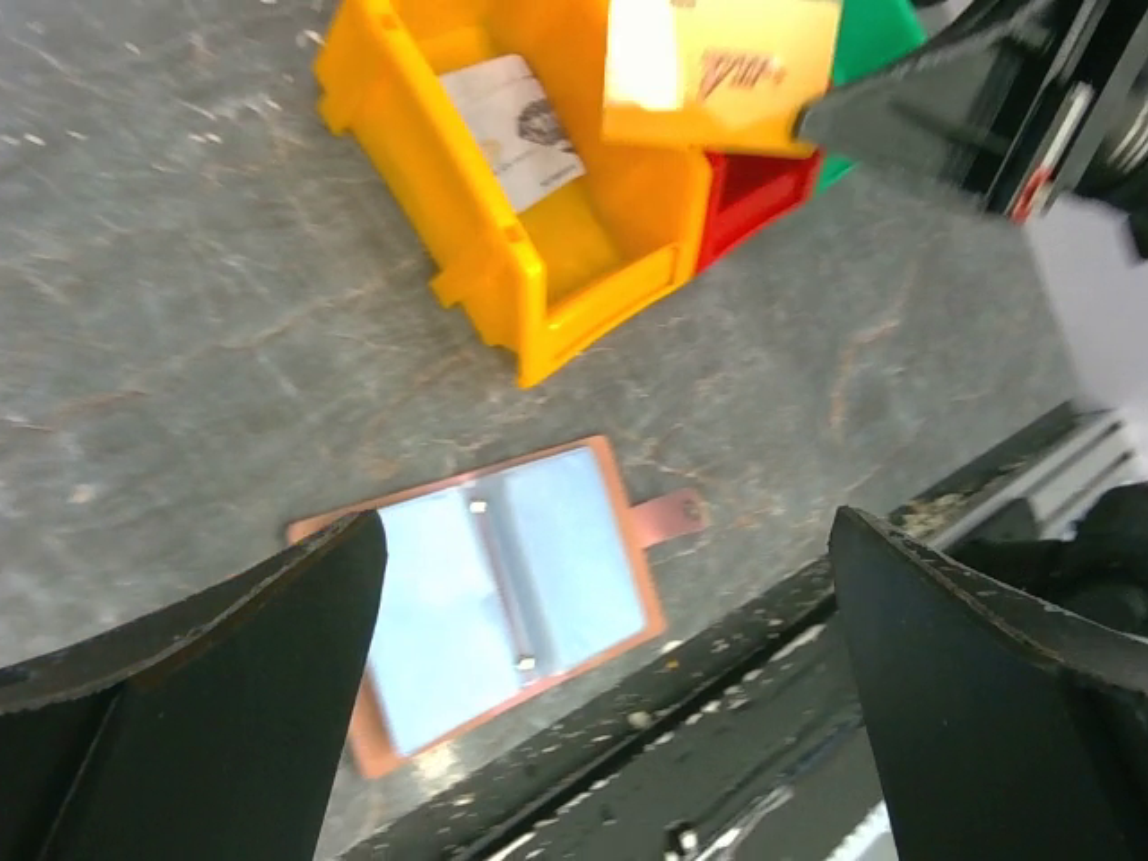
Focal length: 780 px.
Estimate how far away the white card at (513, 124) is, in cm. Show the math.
True size ≈ 7.0 cm
Edges: (479, 63), (551, 191)
Size in pixels = √((551 - 479)² + (191 - 63)²) = 147 px
Distance from the camera = focal length × true size / size in pixels = 780 × 7.0 / 147 = 37.1 cm
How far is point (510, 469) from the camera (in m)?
0.35
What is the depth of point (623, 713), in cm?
38.7
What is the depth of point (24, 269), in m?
0.27
